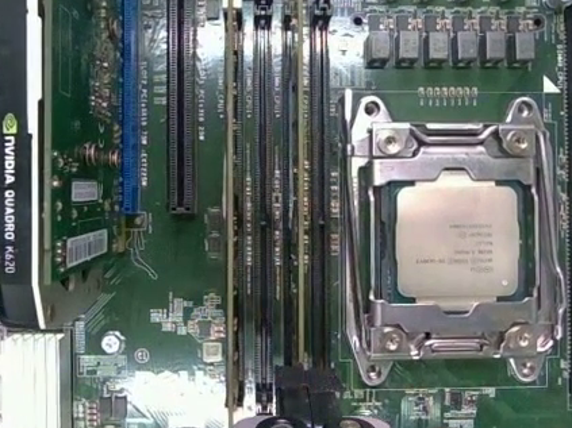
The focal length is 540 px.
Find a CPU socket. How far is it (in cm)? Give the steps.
Location: (452, 266)
Endpoints: (342, 237), (557, 234)
Size in pixels = √((557 − 342)² + (237 − 234)²) = 215 px
Real size ≈ 7.8 cm
Distance from the camera = focal length × real size ÷ size in pixels = 540 × 7.8 ÷ 215 = 19.6 cm
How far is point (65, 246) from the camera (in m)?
0.128
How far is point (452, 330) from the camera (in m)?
0.187
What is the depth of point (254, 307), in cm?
18.8
